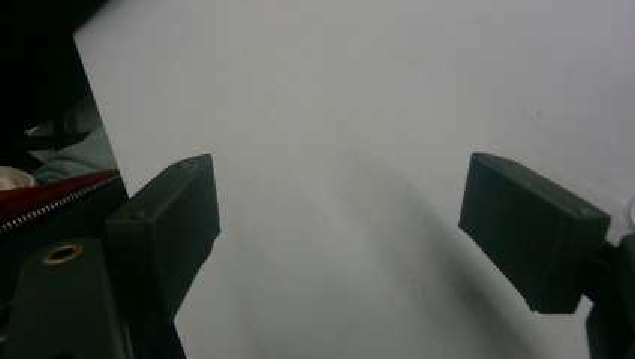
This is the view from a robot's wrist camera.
[request] Which is closer to where the photo was taken from, the surface at [201, 169] or the surface at [229, 226]? Answer in JSON.
[reply] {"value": "surface at [201, 169]"}
[request] How far away does the surface at [447, 15] sit from the point where this was shot? Answer in m. Answer in JSON.
[reply] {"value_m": 0.169}
[request] I want to know how far the surface at [199, 240] is from the surface at [229, 226]. Answer in m. Answer in JSON.
[reply] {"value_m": 0.077}
[request] How far into the scene is the surface at [199, 240], counting from the camera? Answer in m. Answer in JSON.
[reply] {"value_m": 0.090}
